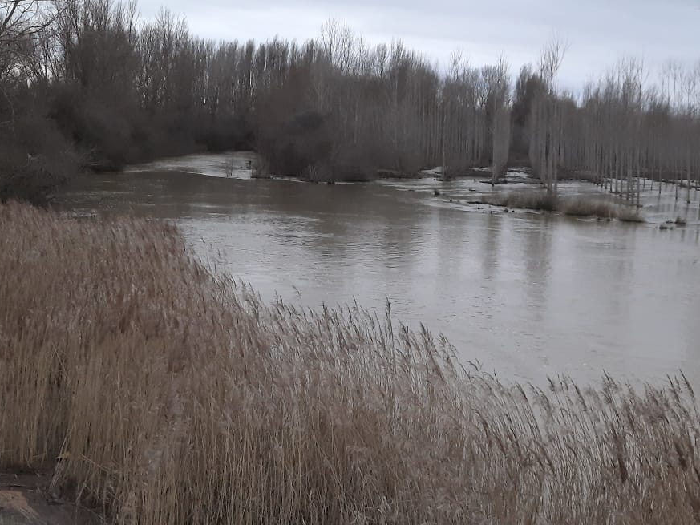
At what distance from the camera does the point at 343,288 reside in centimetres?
1426

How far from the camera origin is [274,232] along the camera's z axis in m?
22.6

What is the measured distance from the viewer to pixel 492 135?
58208 millimetres

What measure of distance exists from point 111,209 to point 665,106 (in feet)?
147

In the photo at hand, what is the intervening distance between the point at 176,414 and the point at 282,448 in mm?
585

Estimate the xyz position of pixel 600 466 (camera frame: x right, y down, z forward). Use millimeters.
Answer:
(1242, 1012, 4717)

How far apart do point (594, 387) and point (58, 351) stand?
4569mm

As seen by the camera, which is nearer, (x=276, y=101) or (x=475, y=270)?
(x=475, y=270)

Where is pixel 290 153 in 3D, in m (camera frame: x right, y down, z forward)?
(-2.91, -5.47, 48.41)

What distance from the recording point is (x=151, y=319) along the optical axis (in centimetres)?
739

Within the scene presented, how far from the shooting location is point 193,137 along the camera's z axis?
61.6m

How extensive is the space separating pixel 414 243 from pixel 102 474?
1626 cm

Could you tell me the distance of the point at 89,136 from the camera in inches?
1627

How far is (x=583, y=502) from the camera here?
177 inches

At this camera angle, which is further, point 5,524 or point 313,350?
point 313,350

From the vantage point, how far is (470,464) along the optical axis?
477 cm

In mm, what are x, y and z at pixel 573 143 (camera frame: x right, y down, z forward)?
(13362, -7072, 56454)

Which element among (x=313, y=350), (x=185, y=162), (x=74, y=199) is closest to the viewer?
(x=313, y=350)

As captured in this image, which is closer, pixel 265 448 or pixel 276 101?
pixel 265 448

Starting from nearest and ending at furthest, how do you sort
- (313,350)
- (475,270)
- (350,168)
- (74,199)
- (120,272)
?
(313,350) < (120,272) < (475,270) < (74,199) < (350,168)

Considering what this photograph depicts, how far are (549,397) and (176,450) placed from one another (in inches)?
134

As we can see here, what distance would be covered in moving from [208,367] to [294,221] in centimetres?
1995

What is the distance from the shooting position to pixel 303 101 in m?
54.3
